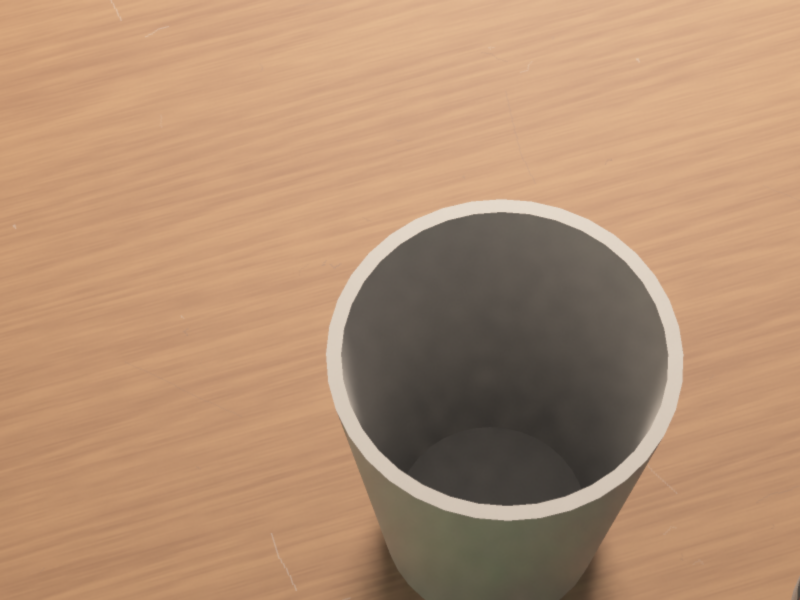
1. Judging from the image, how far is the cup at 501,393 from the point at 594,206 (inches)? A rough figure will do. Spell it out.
Three inches.
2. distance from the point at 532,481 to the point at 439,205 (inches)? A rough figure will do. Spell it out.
Three inches.
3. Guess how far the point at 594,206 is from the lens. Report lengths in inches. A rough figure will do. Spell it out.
Twenty-three inches.
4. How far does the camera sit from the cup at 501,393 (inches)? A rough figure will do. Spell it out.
Twenty-one inches.
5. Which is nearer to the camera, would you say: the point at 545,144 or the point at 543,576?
The point at 543,576.
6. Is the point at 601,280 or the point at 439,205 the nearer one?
The point at 601,280.
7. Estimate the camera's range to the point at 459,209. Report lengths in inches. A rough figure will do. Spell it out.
Nineteen inches.
